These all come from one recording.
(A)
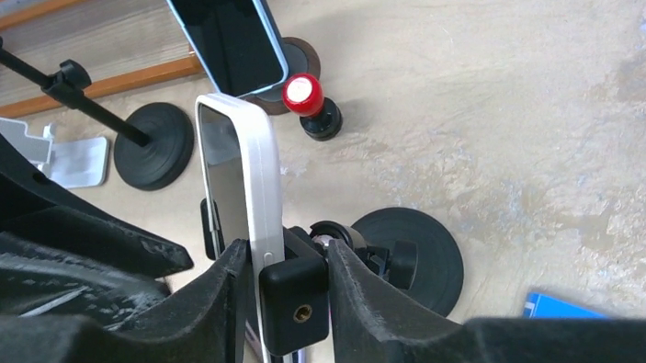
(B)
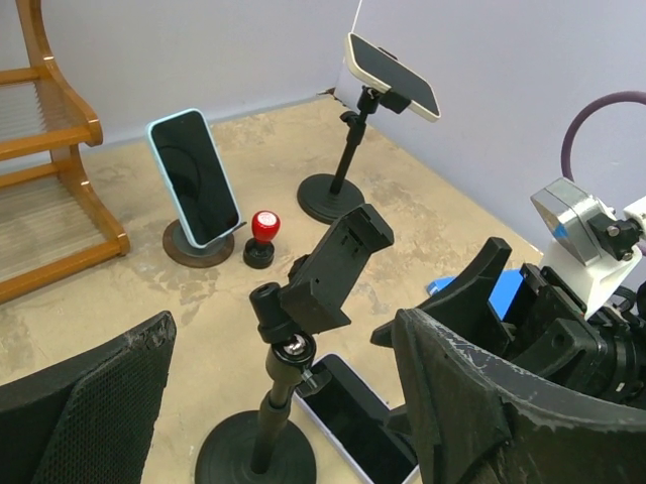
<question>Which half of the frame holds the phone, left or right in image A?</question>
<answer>left</answer>
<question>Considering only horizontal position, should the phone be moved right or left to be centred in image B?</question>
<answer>right</answer>
